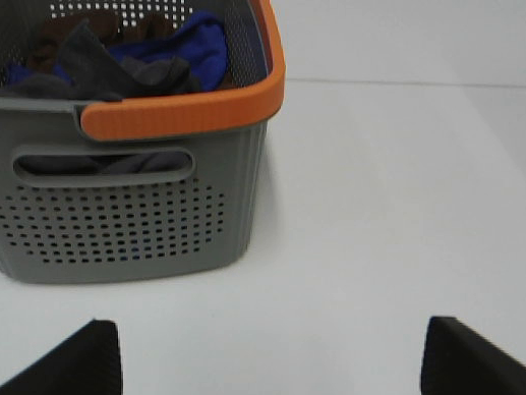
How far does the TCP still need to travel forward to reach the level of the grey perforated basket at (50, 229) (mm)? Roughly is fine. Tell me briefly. Something like 266 millimetres.
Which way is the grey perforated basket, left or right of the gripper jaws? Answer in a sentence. For the grey perforated basket, it's left.
